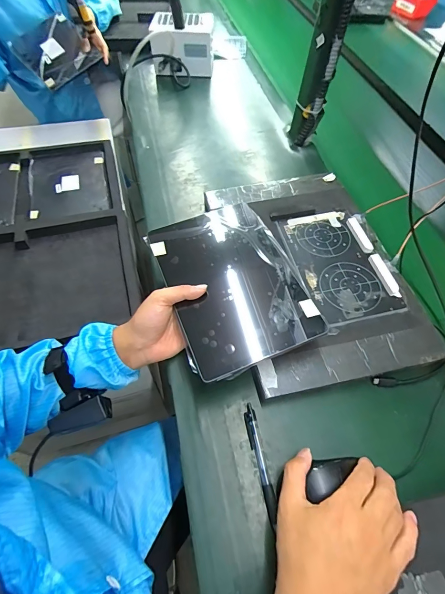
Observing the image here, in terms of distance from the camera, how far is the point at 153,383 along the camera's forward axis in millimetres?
770

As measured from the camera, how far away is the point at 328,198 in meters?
0.578

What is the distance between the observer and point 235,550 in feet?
1.103

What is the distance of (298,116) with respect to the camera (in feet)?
2.181

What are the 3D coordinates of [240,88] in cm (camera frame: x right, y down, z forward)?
(4.8, -55.6, 84.5)

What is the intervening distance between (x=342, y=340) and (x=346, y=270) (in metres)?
0.119

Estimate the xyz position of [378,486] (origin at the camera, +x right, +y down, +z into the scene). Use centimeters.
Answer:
(15.6, 18.9, 32.0)

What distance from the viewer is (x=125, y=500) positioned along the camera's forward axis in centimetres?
50.3

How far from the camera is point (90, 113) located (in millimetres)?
1080

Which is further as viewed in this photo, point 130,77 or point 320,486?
point 130,77

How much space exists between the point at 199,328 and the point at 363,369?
0.719 feet

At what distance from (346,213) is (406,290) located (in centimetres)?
17.2

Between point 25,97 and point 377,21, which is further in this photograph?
point 377,21

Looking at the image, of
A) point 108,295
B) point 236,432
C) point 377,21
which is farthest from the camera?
point 377,21

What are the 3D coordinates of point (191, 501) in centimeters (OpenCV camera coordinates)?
(-3.4, 23.2, 36.9)

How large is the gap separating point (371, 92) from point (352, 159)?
0.254 m

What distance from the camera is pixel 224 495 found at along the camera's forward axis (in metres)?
0.364

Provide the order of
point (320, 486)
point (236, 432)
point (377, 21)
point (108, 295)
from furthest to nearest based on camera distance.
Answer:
point (377, 21) > point (108, 295) > point (236, 432) > point (320, 486)

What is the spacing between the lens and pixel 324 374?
41.1 cm

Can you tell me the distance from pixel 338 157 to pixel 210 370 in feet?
2.427

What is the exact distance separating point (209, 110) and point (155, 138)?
168mm

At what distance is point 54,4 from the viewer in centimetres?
86.7

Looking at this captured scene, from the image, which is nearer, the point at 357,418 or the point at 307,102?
the point at 357,418
